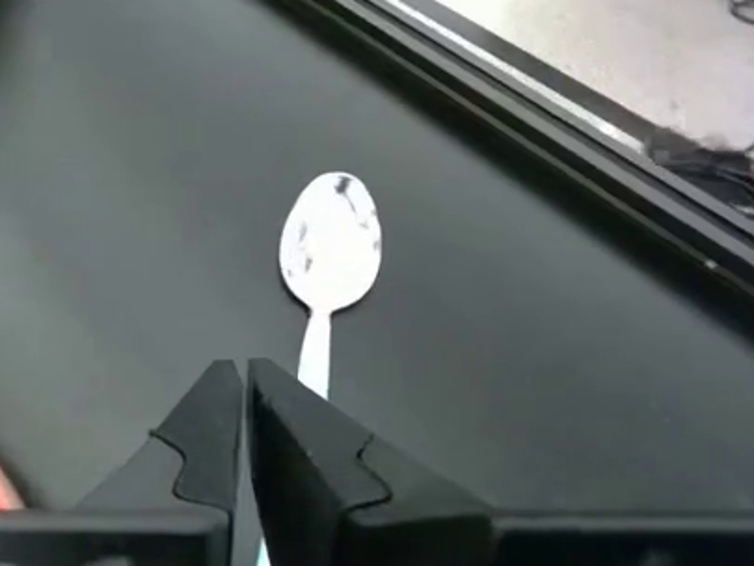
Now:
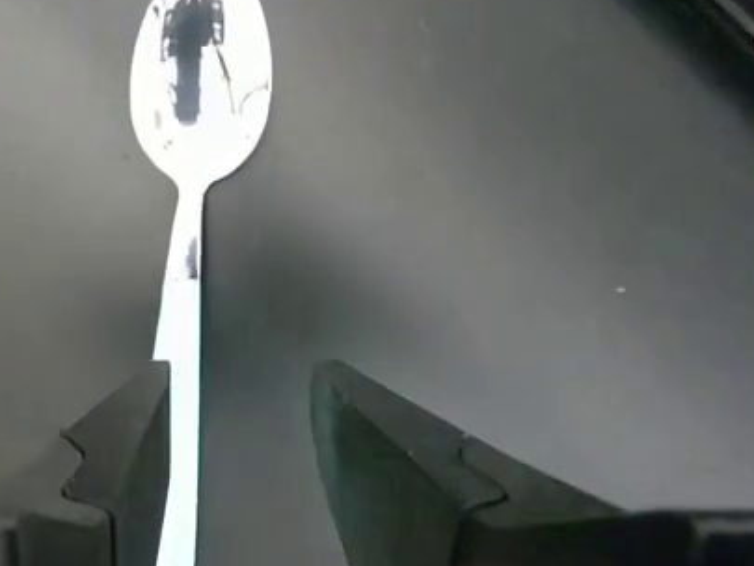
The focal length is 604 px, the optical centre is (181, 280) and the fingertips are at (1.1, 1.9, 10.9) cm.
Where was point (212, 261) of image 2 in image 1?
[333, 366]
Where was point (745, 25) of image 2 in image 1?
[693, 254]
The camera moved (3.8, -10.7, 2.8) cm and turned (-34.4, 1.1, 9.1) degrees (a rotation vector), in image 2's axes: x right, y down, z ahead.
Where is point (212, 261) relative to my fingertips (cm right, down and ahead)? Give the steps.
Same point in image 1: (333, 366)
Lens distortion: small
Corrected for the turn = (333, 366) rotated by (34.4, -1.1, -9.1) degrees = (319, -45)
Disparity in y = -45 − 261 = -306 px
Pixels from centre = -45 − 280 = -325 px
Depth = (focal length × move down − pixels from centre × move ahead) / disparity = (604 × (-10.7) − (-325) × 2.8) / (-306) = (-6462.8 − (-910)) / (-306) = -5552.8 / (-306) = 18.1 cm
Right of the camera = (x − centre x) × depth / focal length = (212 − 181) × 18.1 / 604 = 0.9 cm
Down from the camera = (y − centre y) × depth / focal length = (261 − 280) × 18.1 / 604 = -0.6 cm
Offset = (right, down, depth) − fingertips = (0.9, -0.6, 18.1) − (1.1, 1.9, 10.9) = (-0.2, -2.5, 7.2) cm
Would the fingertips close on that exact spot? no
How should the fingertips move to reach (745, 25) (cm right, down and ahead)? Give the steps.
Same point in image 1: (693, 254)
Lens distortion: small
Corrected for the turn = (693, 254) rotated by (34.4, -1.1, -9.1) degrees = (777, -285)
Disparity in y = -285 − 25 = -310 px
Pixels from centre = -285 − 280 = -565 px
Depth = (focal length × move down − pixels from centre × move ahead) / disparity = (604 × (-10.7) − (-565) × 2.8) / (-310) = (-6462.8 − (-1582)) / (-310) = -4880.8 / (-310) = 15.7 cm
Right of the camera ≈ 14.8 cm
Down from the camera ≈ -6.7 cm
Offset = (right, down, depth) − fingertips = (14.8, -6.7, 15.7) − (1.1, 1.9, 10.9) = (13.7, -8.6, 4.8) cm
Would the fingertips close on that exact spot? no
